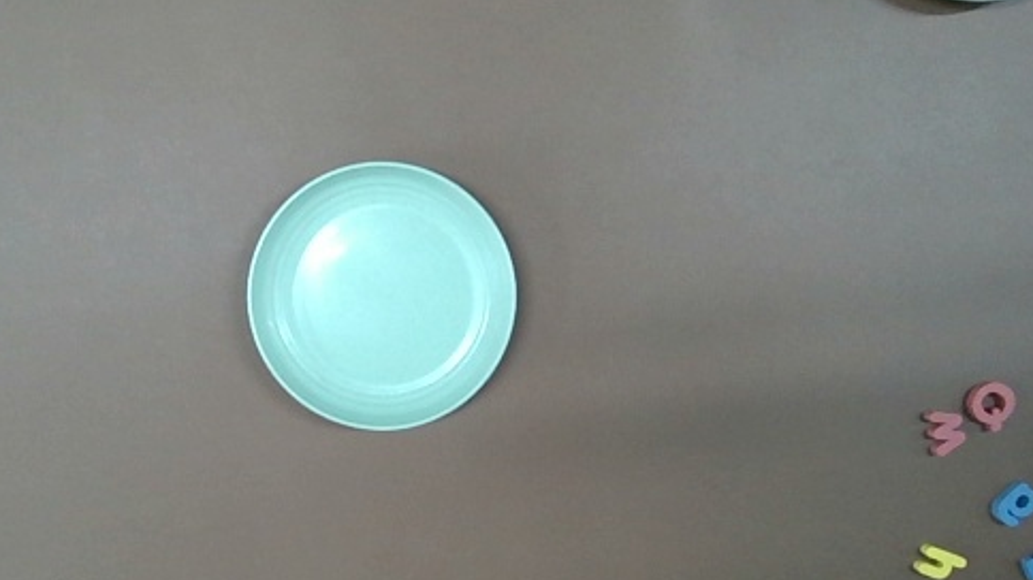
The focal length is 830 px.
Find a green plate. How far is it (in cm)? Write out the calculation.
Position in the image: (383, 293)
Opposite edges: (248, 296), (515, 296)
Span in pixels = 515 - 248 = 267 px
Physical span ≈ 19.9 cm
Distance = focal length × physical span / span in pixels = 830 × 19.9 / 267 = 61.9 cm
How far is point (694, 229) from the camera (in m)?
0.636
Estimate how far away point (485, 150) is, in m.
0.632
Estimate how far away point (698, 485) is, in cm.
65.4
